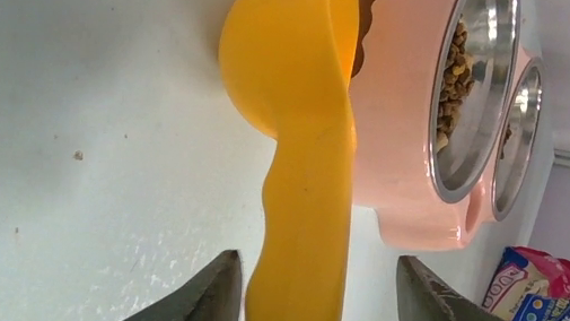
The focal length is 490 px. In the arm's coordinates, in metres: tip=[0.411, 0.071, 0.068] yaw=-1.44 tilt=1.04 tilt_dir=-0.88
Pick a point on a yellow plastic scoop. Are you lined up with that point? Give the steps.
Yellow plastic scoop: pixel (289, 37)
Where the gripper would land if lowered vertically: (187, 217)
Offset right in the picture ≈ 0.010 m
Offset up in the picture ≈ 0.064 m
Picture right, in the arm's axes = (cos(yaw), sin(yaw)) = (cos(-1.44), sin(-1.44)) = (0.130, -0.991)
Picture up, in the arm's axes = (-sin(yaw), cos(yaw)) = (0.991, 0.130)
Move = offset right × picture right + offset up × picture up = 0.010 × (0.130, -0.991) + 0.064 × (0.991, 0.130) = (0.065, -0.002) m
New position = tip + move = (0.411, 0.071) + (0.065, -0.002) = (0.476, 0.069) m
Length of the move = √(0.065² + (-0.002)²) = 0.065 m
Lined up (within 0.02 m)? 0.065 ≥ 0.02, so no
